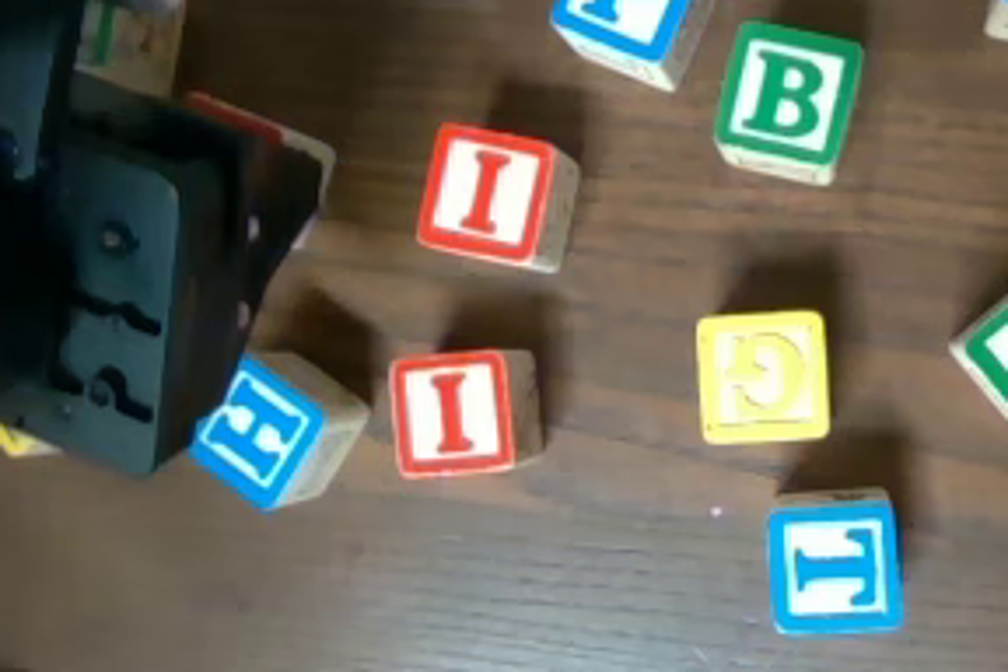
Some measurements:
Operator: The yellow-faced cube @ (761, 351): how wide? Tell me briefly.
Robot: About 2.9 centimetres across.
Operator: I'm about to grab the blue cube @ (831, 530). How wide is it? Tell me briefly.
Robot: I'd put it at 3.0 centimetres.
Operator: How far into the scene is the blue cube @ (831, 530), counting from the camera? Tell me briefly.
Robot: Somewhere near 26.9 centimetres.
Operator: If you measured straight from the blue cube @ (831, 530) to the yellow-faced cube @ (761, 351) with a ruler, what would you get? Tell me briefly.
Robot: Just about 4.5 centimetres.
